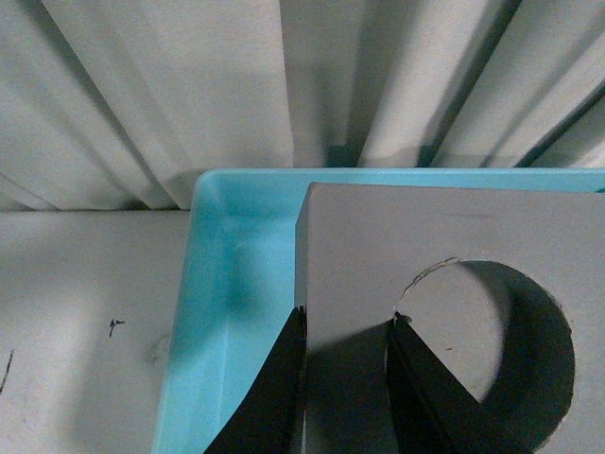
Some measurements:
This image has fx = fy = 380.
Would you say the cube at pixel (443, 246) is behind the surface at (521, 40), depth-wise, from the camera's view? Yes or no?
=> no
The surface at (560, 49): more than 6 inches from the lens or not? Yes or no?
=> yes
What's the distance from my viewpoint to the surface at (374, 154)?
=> Looks like 27.8 centimetres.
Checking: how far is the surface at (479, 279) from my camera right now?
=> That's 10.8 centimetres.
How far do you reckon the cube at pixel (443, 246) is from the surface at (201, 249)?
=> About 18.7 centimetres.
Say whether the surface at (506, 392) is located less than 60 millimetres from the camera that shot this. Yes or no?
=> no
